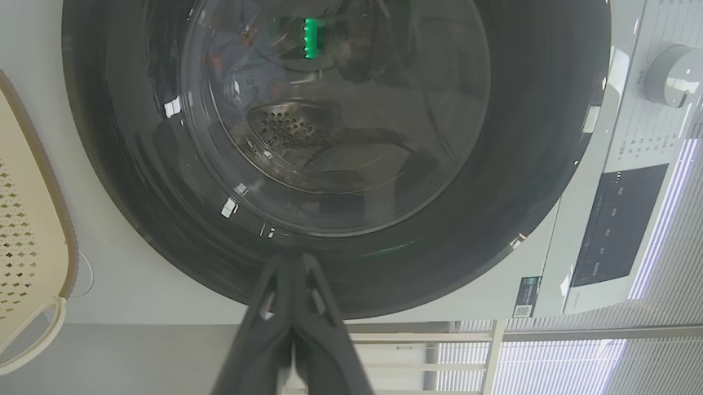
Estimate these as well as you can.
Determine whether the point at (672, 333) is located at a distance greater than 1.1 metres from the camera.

no

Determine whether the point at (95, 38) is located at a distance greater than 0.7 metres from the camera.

no

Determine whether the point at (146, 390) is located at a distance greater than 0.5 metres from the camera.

yes

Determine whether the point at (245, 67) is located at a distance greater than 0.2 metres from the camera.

yes

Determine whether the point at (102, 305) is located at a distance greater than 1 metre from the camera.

no

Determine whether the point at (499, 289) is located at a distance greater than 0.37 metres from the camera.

yes

